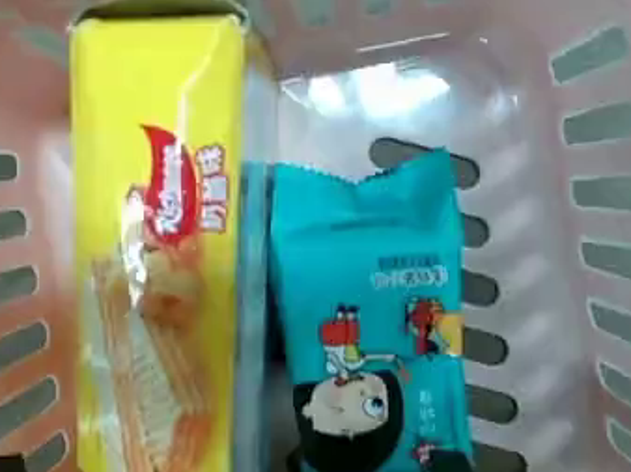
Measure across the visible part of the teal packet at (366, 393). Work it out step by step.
Physical span ≈ 4.4 cm
Edges: (294, 397), (463, 388)
Span in the image = sqrt((463 - 294)^2 + (397 - 388)^2) = 169 px
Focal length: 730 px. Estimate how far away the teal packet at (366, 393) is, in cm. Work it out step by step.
Distance = focal length * physical span / span in the image = 730 * 4.4 / 169 = 19.0 cm
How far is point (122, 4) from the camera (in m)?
0.137
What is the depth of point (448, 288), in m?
0.187
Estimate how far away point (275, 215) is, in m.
0.198
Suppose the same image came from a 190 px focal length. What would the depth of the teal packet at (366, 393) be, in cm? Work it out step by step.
Distance = focal length * physical span / span in the image = 190 * 4.4 / 169 = 4.9 cm
